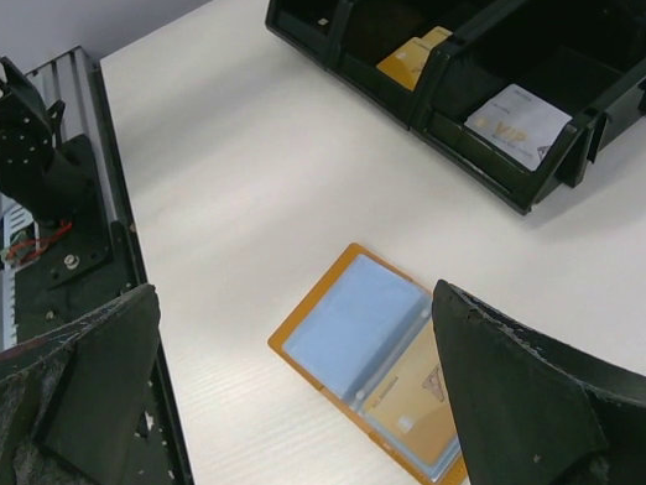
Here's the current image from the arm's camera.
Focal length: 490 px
the spot at 250,52 distance to camera: 563 mm
distance from camera to the spot at 224,318: 387 mm
straight-line distance the spot at 224,318 to the spot at 301,374: 83 mm
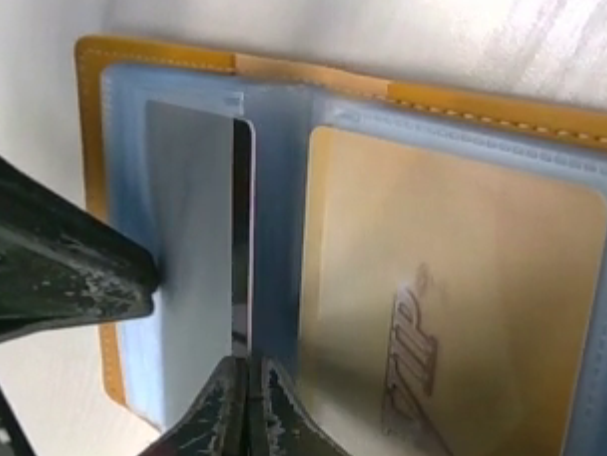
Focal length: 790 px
the spot at 108,29 distance to camera: 203 mm
distance from camera to the spot at 398,397: 132 mm
straight-line distance the spot at 468,423 to the spot at 504,225: 32 mm
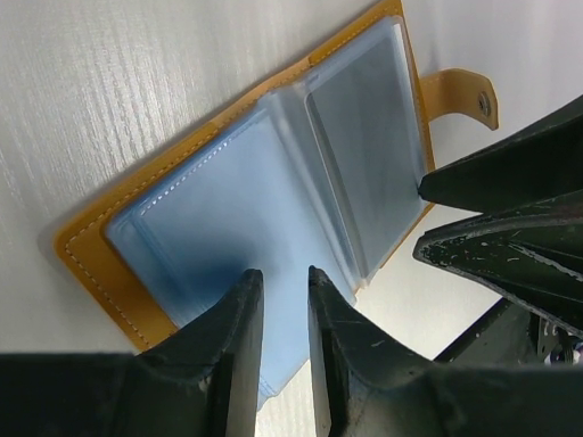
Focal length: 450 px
the spot at 54,14 distance to camera: 105 mm
distance from camera to the spot at 399,352: 79 mm
straight-line distance the spot at 502,39 to the spot at 1,233: 258 mm
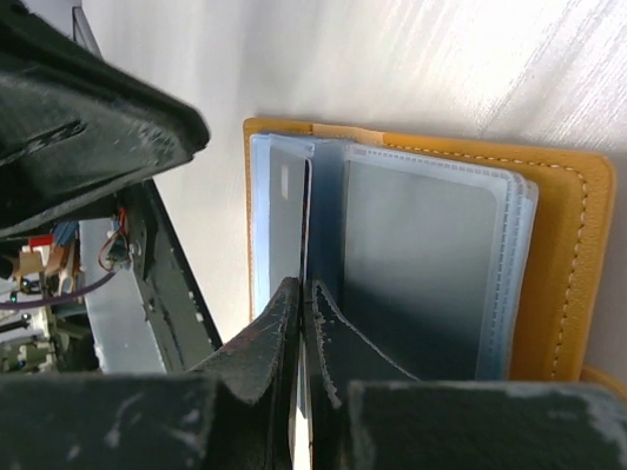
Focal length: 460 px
the spot at 241,363 distance to camera: 81 mm
distance from camera to the spot at 439,117: 118 mm
straight-line distance the spot at 241,363 to the spot at 272,32: 145 mm
